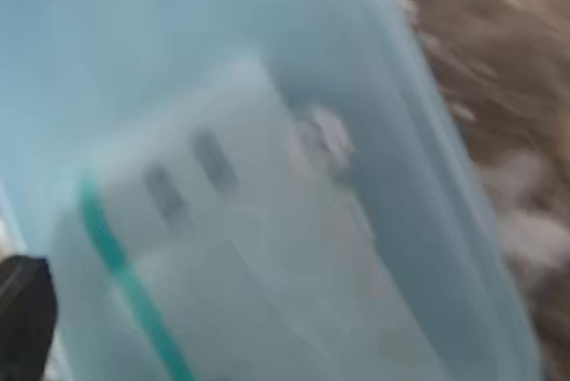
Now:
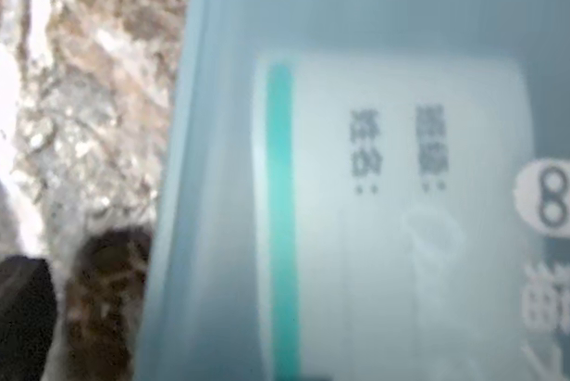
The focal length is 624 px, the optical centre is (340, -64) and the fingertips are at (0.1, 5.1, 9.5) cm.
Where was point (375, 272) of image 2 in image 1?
[217, 281]
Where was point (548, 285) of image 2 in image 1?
[347, 210]
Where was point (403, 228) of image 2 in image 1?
[222, 237]
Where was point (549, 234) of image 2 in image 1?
[328, 174]
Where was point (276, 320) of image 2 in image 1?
[168, 365]
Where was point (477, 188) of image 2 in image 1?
[262, 172]
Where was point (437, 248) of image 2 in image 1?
[253, 236]
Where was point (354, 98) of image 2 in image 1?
[141, 163]
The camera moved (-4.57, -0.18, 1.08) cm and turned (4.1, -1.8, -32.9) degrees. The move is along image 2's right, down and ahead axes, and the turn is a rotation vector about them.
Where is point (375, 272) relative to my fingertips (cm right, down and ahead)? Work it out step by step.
Match in image 1: (217, 281)
Lens distortion: small
Corrected for the turn = (217, 281) rotated by (-4.1, 1.8, 32.9) degrees = (48, 213)
Parallax in x = 48 - 375 = -327 px
Pixels from centre = 48 - 340 = -292 px
Depth = (focal length * move right - pixels from centre * move ahead) / parallax = (624 * (-4.57) - (-292) * 1.08) / (-327) = (-2851.68 - (-315.36)) / (-327) = -2536.32 / (-327) = 7.8 cm
Right of the camera ≈ 0.4 cm
Down from the camera ≈ 3.9 cm
Offset = (right, down, depth) - fingertips = (0.4, 3.9, 7.8) - (0.1, 5.1, 9.5) = (0.3, -1.2, -1.7) cm
Between the fingers? no
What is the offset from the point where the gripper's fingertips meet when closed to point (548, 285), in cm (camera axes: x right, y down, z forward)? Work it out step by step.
Match in image 1: (347, 210)
Lens distortion: small
Corrected for the turn = (347, 210) rotated by (-4.1, 1.8, 32.9) degrees = (199, 225)
Parallax in x = 199 - 548 = -349 px
Pixels from centre = 199 - 340 = -141 px
Depth = (focal length * move right - pixels from centre * move ahead) / parallax = (624 * (-4.57) - (-141) * 1.08) / (-349) = (-2851.68 - (-152.28)) / (-349) = -2699.4 / (-349) = 7.7 cm
Right of the camera ≈ 2.6 cm
Down from the camera ≈ 4.0 cm
Offset = (right, down, depth) - fingertips = (2.6, 4.0, 7.7) - (0.1, 5.1, 9.5) = (2.5, -1.1, -1.8) cm
Between the fingers? maybe
